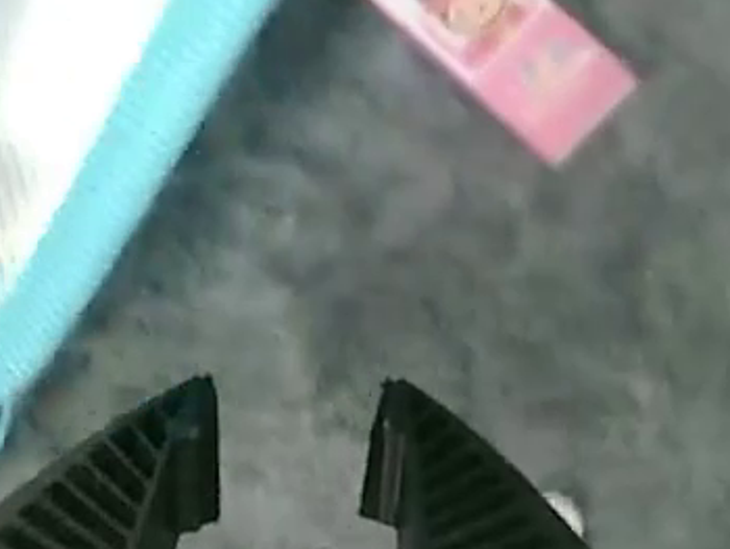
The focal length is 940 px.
distance the pink eraser near (482, 3) and the spot at (466, 124)
Give it in mm. Roughly is fine. Number only.
Answer:
18
How far is the spot at (318, 72) away from the spot at (63, 464)? Give it in mm. Roughly is fine. Number only.
Answer:
71
Quick one: depth of the pink eraser near (482, 3)? Give it in mm. Roughly is fine. Number only.
Answer:
144
What's the distance from my viewpoint to the spot at (658, 439)? Give it in mm. Roughly is fine. Number only.
Answer:
163
How much distance separates the camera from the spot at (697, 266)? Give it in mm. Roughly is fine. Number only.
Answer:
157
Need to know if the spot at (701, 270) is further from the camera than the spot at (63, 464). Answer yes or no.
Answer:
yes
How far is the spot at (466, 124) from me, looking through this camera? Give it in mm. Roughly is fine. Number only.
Answer:
149
